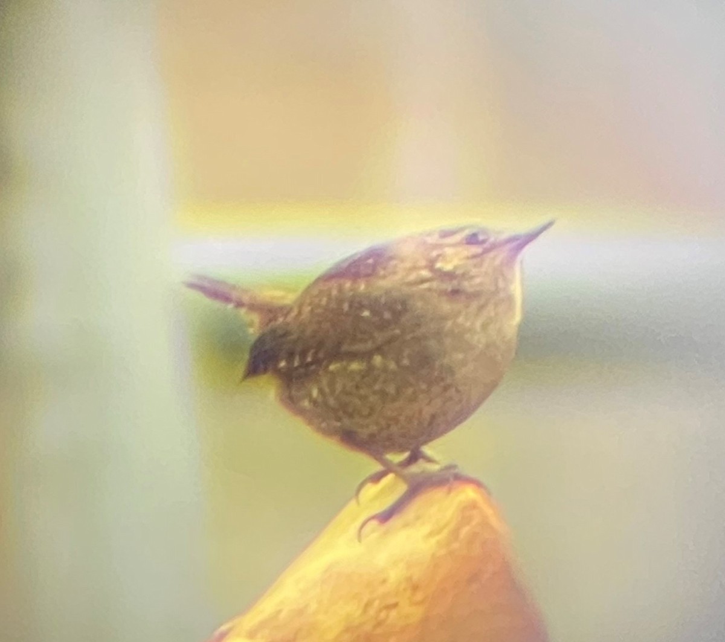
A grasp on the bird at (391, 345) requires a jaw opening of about 5.6 centimeters.
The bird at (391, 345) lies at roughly 26.4 centimeters from the camera.
